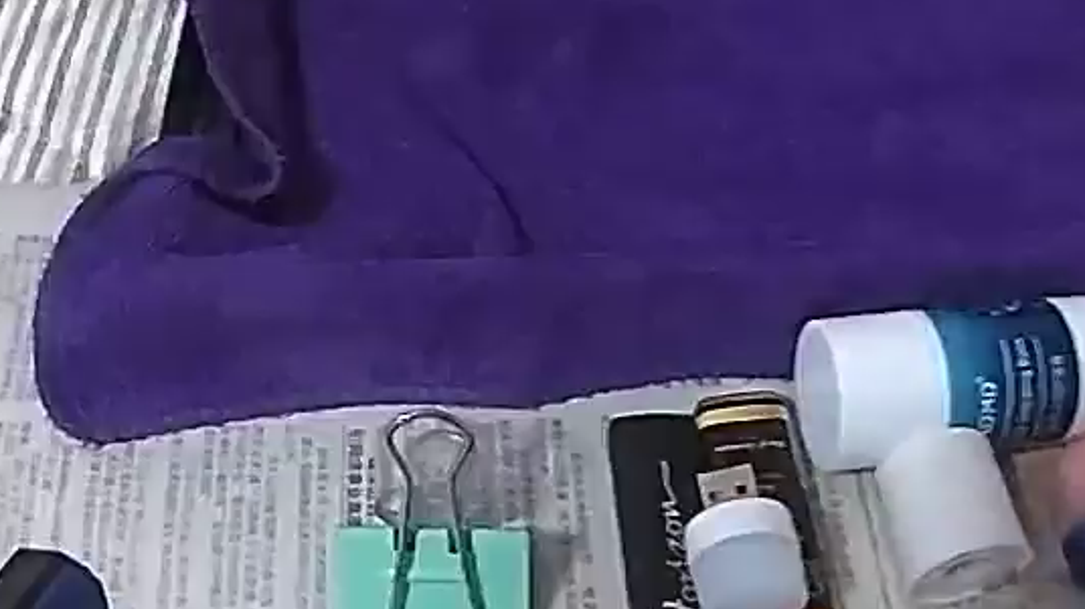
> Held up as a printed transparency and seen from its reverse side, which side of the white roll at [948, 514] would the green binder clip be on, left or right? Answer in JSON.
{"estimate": "right"}
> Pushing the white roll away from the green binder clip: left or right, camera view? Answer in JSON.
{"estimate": "right"}
